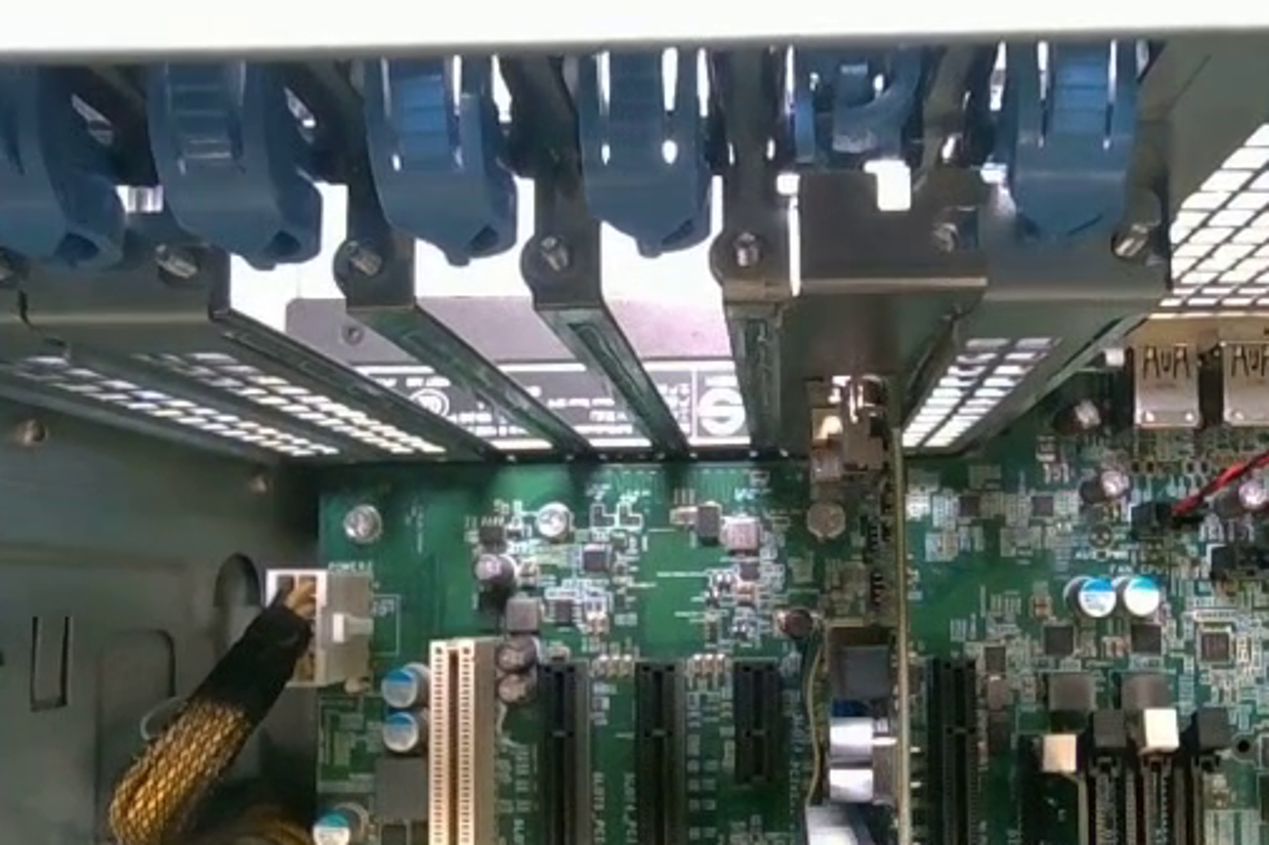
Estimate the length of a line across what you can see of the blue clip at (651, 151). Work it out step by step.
True size ≈ 1.1 cm
Edges: (583, 160), (703, 145)
Size in pixels = √((703 - 583)² + (160 - 145)²) = 121 px
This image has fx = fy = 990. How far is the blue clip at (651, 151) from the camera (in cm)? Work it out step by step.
Distance = focal length × true size / size in pixels = 990 × 1.1 / 121 = 9.0 cm
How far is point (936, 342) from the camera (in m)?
0.12
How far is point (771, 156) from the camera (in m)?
0.10
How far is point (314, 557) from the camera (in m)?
0.22
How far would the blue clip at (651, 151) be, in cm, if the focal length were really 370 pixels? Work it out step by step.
Distance = focal length × true size / size in pixels = 370 × 1.1 / 121 = 3.4 cm
